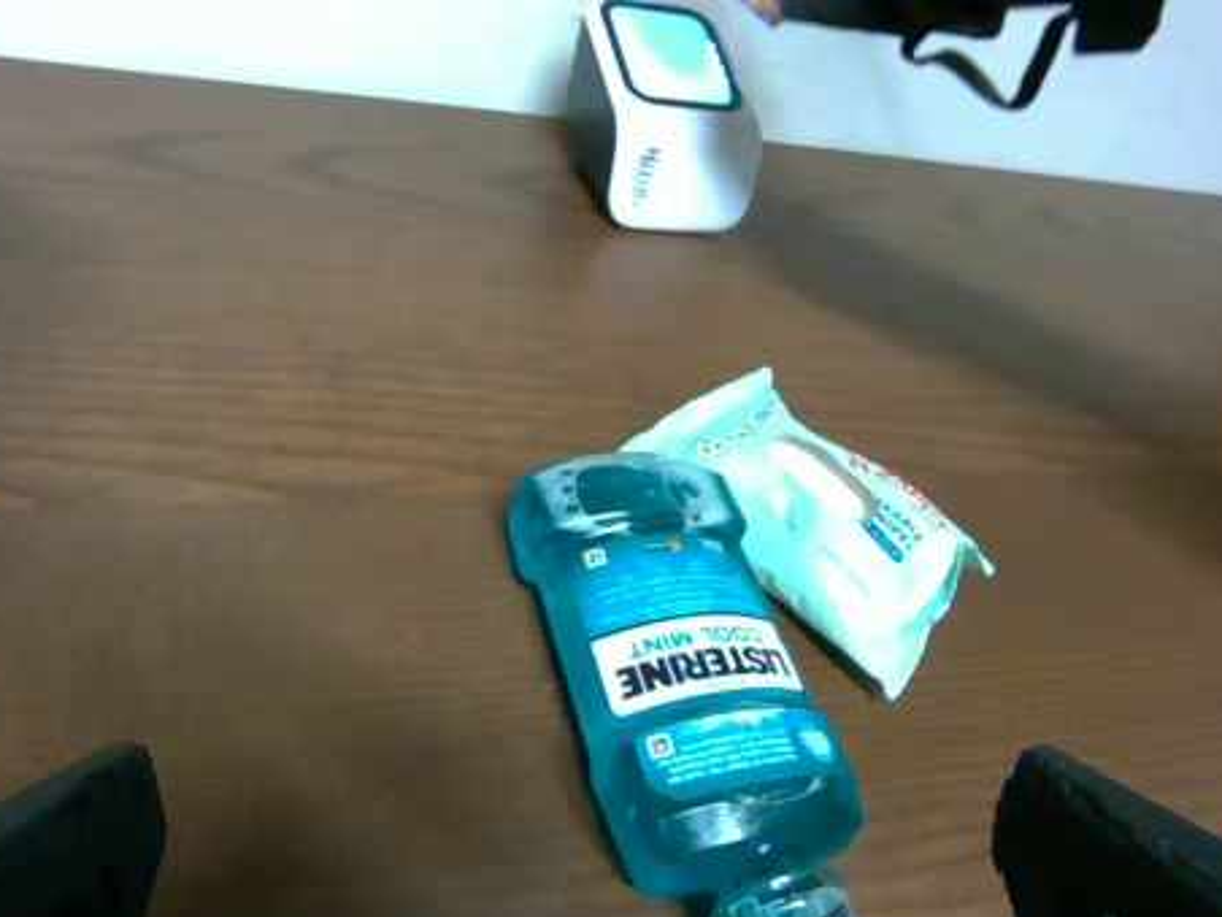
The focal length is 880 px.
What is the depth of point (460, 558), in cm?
29.4
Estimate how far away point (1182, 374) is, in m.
0.51
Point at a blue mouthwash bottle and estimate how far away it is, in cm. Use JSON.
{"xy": [720, 774], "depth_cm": 21.2}
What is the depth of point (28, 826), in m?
0.08
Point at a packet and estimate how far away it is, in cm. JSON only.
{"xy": [858, 553], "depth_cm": 28.6}
